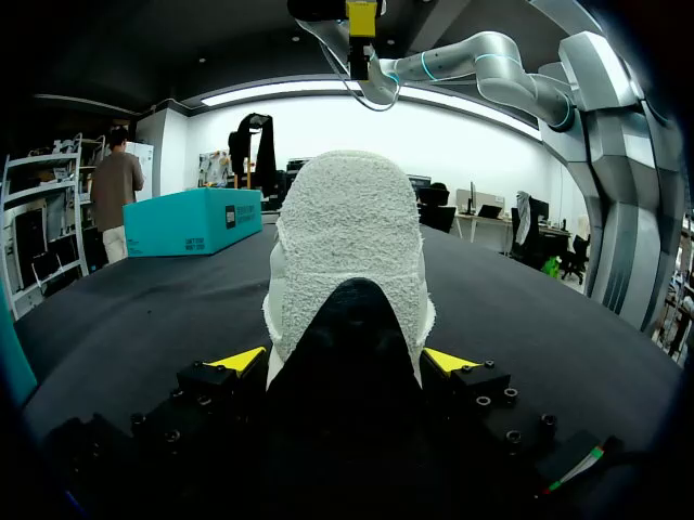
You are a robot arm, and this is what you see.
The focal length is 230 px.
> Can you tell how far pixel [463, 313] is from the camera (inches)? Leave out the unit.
8.0
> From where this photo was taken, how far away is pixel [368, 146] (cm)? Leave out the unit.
290.6
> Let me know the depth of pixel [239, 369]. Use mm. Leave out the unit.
74
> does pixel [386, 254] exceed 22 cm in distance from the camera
no
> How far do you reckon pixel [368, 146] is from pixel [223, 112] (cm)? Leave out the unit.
239.4
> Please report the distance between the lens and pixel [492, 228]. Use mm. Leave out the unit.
3198
